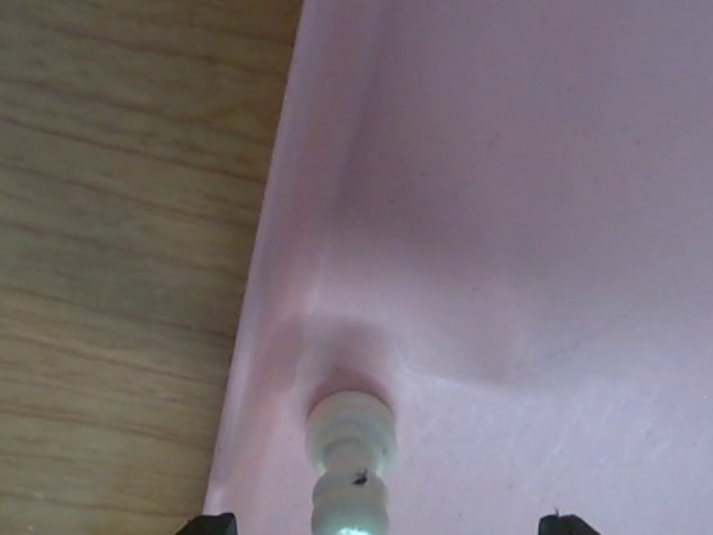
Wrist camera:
What's the length of the vector from the spot at pixel (510, 41) to the spot at pixel (691, 43)? In m, please. Reply in plain English. Estimated: 0.025 m.
What depth does the camera see the spot at pixel (246, 330) at? In m, please. Reply in plain English. Depth: 0.107 m.
Is the spot at pixel (510, 41) nearer the camera than the spot at pixel (519, 398), or is it the reverse? Reply in plain English. the spot at pixel (510, 41)
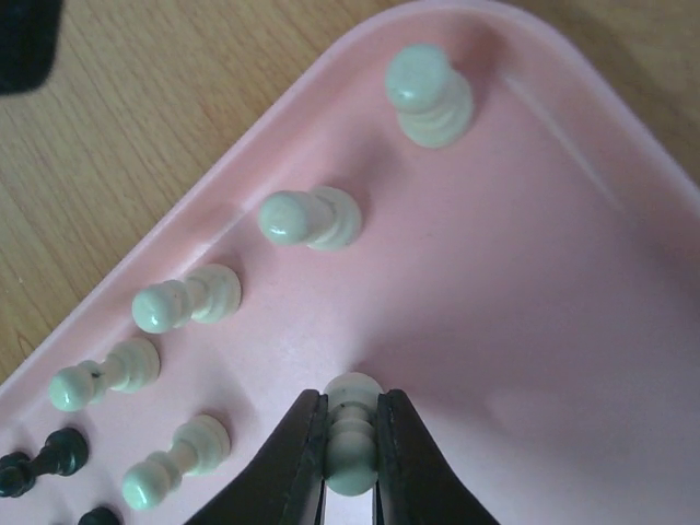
What's the length of the vector from the spot at pixel (359, 436) to the spot at pixel (441, 245)? In m, please. Reply in plain English. Estimated: 0.045 m.
What depth does the camera see the spot at pixel (144, 156) at? In m, please. Reply in plain English. Depth: 0.129 m.
Is the spot at pixel (531, 143) nearer the camera than the spot at pixel (114, 35), or is it the reverse? Reply in plain English. the spot at pixel (531, 143)
